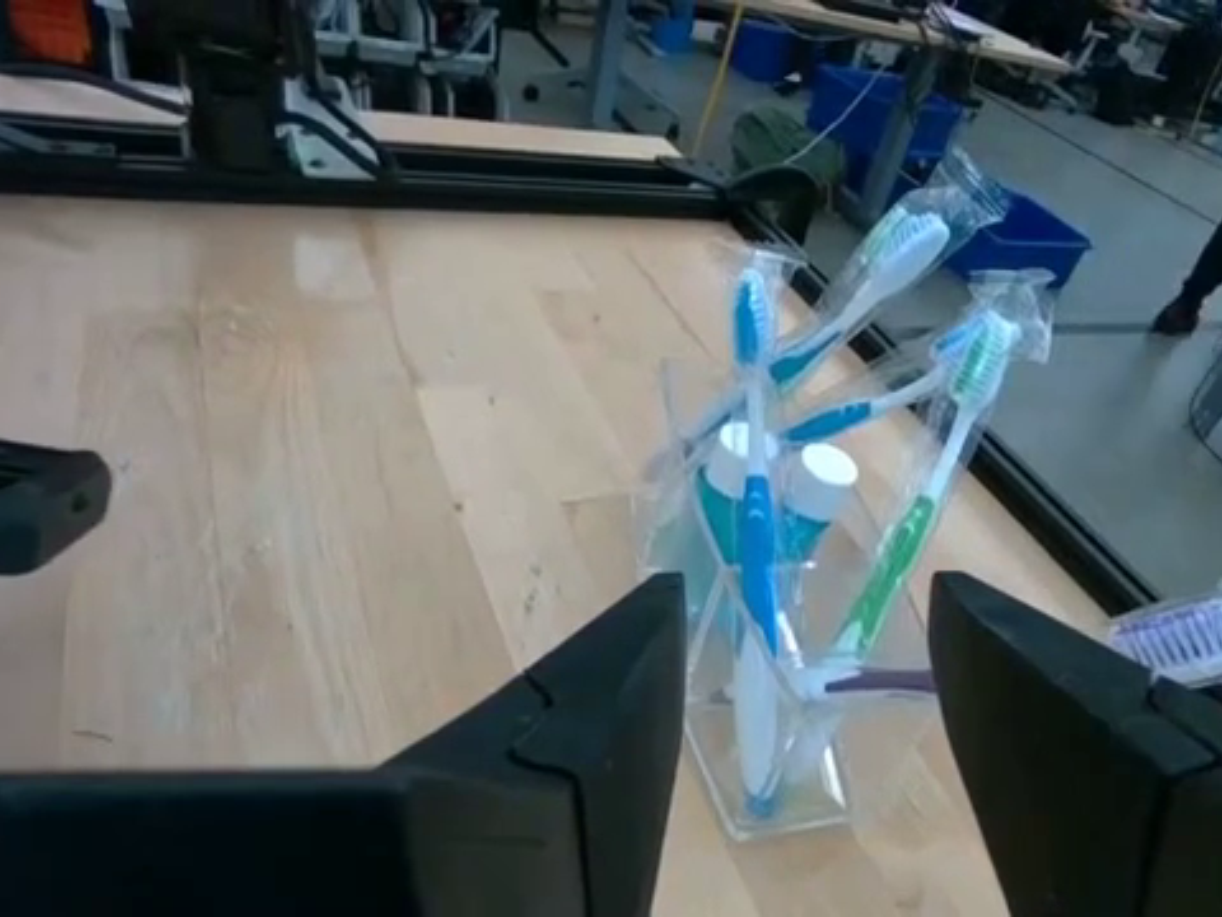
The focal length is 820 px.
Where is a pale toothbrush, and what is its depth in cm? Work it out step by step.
Location: (973, 385)
Edge pixels: (848, 656), (1005, 319)
Size in pixels = sqrt((1005 - 848)^2 + (656 - 319)^2) = 372 px
True size: about 12.6 cm
Distance from the camera = focal length * true size / size in pixels = 820 * 12.6 / 372 = 27.8 cm
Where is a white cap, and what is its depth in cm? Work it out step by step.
Location: (821, 472)
Edge pixels: (810, 517), (833, 447)
Size in pixels = sqrt((833 - 810)^2 + (517 - 447)^2) = 74 px
True size: about 2.8 cm
Distance from the camera = focal length * true size / size in pixels = 820 * 2.8 / 74 = 31.0 cm
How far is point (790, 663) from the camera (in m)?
0.27
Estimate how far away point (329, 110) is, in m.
0.56
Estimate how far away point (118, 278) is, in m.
0.44
